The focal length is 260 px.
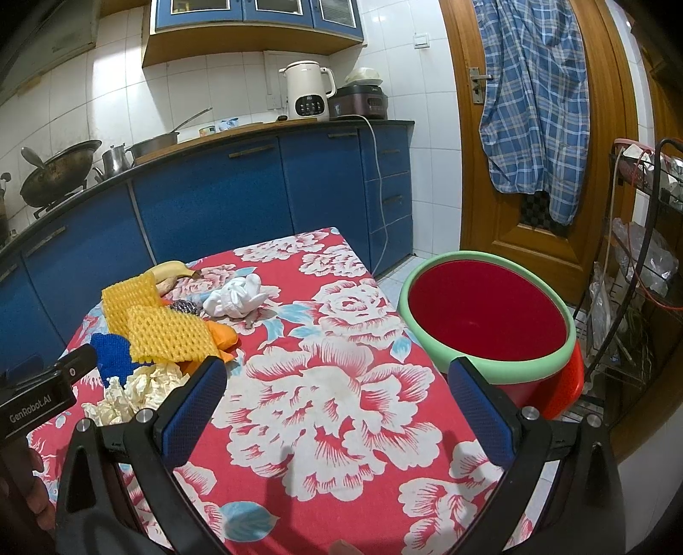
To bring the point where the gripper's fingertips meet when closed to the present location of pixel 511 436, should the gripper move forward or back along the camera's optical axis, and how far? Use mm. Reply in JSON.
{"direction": "back", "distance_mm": 74}

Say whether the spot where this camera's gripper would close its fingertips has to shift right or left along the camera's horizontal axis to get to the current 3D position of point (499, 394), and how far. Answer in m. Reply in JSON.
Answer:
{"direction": "right", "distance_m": 0.055}

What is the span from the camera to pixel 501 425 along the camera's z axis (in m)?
0.06

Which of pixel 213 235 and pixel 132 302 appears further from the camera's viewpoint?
pixel 213 235

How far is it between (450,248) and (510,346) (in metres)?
1.05

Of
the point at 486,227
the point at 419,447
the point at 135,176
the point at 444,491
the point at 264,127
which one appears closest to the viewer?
the point at 444,491

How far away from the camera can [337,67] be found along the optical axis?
3.970ft

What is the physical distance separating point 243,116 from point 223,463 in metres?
1.37

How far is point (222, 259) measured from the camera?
0.46 meters

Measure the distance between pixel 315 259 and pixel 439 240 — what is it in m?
1.15

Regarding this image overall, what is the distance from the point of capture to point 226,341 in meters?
0.24

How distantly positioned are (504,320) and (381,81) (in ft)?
4.10

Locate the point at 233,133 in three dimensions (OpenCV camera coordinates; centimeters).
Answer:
(-29.5, -41.8, 60.4)

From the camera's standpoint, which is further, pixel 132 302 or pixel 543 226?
pixel 543 226

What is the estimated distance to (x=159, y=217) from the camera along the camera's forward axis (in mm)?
556

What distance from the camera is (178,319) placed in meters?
0.21

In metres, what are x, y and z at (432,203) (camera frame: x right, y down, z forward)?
(0.495, -0.427, 1.296)

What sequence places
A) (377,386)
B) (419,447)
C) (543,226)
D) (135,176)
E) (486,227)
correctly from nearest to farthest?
1. (419,447)
2. (377,386)
3. (135,176)
4. (543,226)
5. (486,227)

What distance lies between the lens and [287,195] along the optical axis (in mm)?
821

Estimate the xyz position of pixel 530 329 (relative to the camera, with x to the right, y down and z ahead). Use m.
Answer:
(0.309, 0.076, 0.337)

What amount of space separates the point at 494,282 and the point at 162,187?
773mm

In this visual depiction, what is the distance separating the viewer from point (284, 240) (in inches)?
19.63

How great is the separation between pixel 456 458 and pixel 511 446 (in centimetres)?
10.5

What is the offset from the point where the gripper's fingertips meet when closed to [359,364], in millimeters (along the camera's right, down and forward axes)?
(16, 34, 89)

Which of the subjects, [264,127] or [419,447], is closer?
[419,447]

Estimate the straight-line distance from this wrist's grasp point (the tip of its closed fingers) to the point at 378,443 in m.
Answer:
0.08

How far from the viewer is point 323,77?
87.4 centimetres
